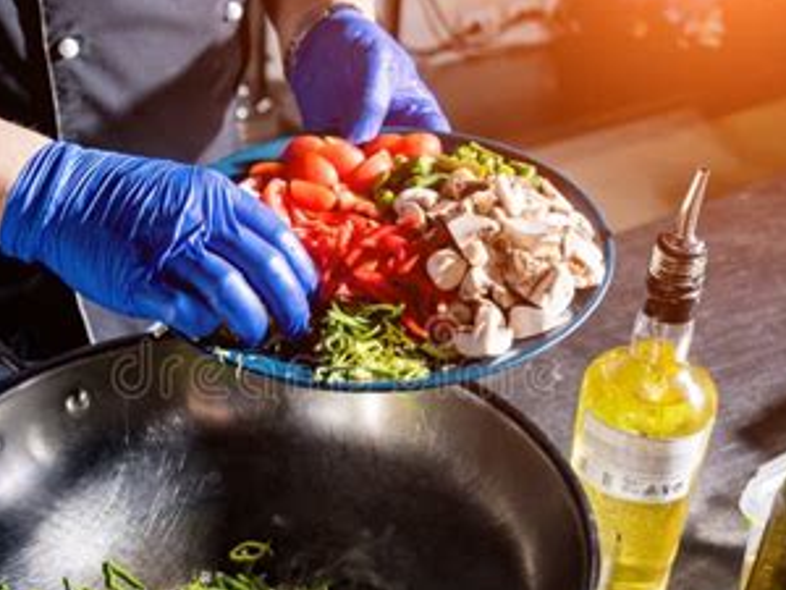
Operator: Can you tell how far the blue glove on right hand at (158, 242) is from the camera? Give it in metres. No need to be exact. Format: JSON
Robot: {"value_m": 1.3}
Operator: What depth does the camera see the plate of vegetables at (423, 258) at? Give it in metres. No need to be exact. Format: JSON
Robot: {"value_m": 1.3}
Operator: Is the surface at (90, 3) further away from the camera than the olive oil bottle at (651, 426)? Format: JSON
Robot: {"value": true}
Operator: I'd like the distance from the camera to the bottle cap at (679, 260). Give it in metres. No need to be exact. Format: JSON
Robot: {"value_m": 1.1}
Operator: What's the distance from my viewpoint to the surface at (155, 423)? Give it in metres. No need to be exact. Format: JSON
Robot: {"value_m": 1.3}
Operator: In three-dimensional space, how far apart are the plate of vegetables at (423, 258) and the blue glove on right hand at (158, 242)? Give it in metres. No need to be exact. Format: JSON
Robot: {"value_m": 0.2}
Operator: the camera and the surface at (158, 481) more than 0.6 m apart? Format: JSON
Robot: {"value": true}
